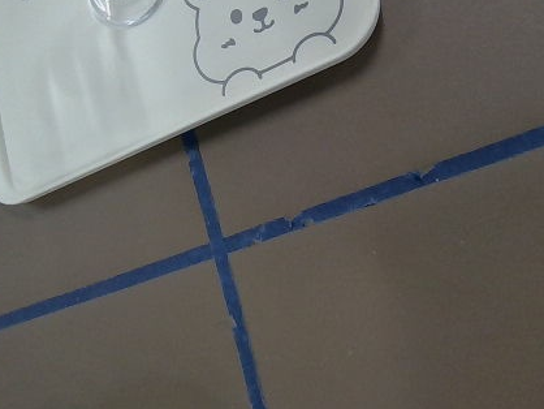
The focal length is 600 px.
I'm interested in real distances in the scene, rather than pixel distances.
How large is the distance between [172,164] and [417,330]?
182 mm

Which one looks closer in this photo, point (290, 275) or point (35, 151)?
point (290, 275)

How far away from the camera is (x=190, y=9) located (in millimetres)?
385

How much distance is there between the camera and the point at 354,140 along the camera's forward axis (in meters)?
0.337

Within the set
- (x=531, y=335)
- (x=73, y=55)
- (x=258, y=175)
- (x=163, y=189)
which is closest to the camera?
(x=531, y=335)

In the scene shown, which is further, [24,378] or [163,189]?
[24,378]

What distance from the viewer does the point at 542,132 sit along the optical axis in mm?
295

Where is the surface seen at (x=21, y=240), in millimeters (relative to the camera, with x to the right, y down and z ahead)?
(-179, 25, 441)

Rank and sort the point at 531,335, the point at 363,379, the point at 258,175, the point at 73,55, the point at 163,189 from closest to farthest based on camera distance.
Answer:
the point at 531,335
the point at 363,379
the point at 258,175
the point at 163,189
the point at 73,55

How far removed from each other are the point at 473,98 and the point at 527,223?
2.75 inches

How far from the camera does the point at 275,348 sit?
0.353 m

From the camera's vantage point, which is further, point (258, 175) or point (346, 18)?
point (258, 175)

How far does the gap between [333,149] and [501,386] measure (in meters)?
0.151

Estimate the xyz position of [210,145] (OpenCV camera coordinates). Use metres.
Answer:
(-0.039, -0.037, 0.377)

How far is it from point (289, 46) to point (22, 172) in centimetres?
22.0

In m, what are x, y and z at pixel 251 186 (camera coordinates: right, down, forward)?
(-0.012, -0.011, 0.363)

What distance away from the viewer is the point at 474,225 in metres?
0.308

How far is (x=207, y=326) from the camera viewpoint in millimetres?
373

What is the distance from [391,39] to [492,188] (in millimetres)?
99

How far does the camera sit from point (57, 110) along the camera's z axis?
42.9cm

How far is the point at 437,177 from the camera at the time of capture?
316 millimetres

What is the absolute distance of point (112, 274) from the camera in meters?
0.406

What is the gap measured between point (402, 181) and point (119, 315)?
0.206 meters
